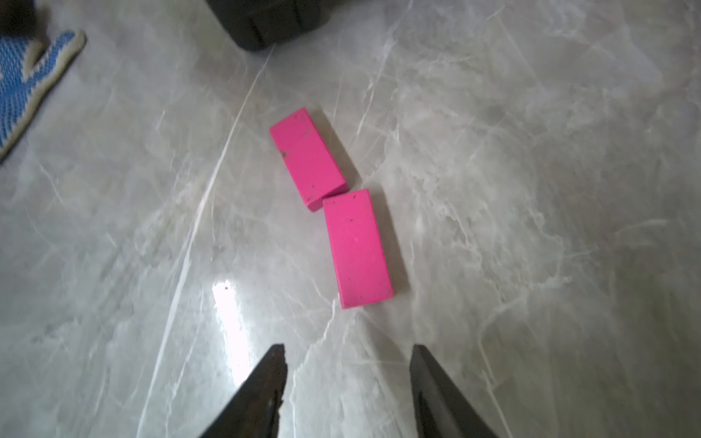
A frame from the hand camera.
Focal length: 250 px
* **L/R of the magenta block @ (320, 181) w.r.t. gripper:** Left
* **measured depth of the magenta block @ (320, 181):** 15.1 cm
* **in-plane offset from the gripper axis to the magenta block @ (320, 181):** 1.9 cm left, 3.9 cm up
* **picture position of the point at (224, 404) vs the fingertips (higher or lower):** Lower
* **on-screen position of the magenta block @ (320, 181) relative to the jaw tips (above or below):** Above
